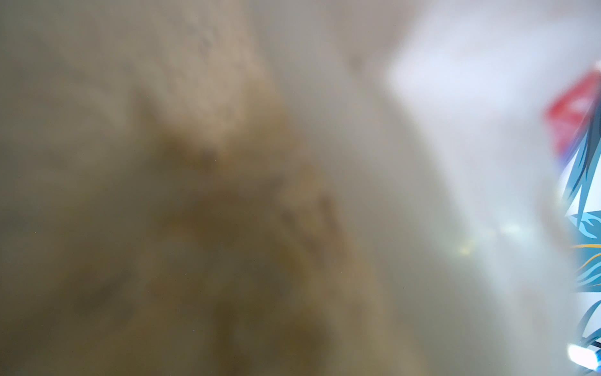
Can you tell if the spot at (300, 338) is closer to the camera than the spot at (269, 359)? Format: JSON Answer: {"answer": false}
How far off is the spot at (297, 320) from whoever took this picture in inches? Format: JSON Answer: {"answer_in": 3.9}
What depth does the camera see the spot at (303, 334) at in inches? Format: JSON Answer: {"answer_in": 3.6}
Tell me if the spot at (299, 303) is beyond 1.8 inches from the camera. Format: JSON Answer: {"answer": true}
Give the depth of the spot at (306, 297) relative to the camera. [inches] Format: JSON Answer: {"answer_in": 4.2}
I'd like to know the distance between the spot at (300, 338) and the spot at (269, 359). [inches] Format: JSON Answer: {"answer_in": 1.1}
